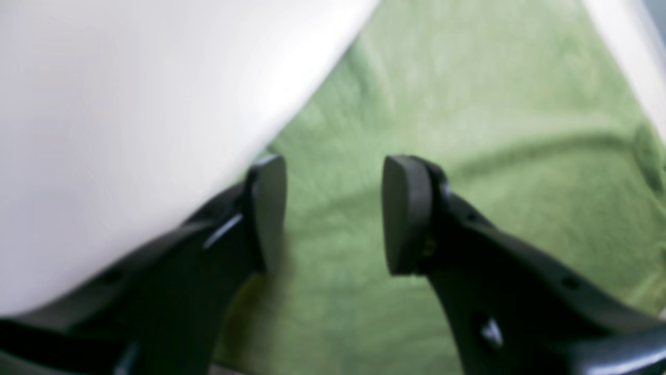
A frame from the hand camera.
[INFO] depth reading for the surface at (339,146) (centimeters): 18.6
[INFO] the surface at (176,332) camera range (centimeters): 6.2
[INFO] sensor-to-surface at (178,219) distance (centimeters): 14.7
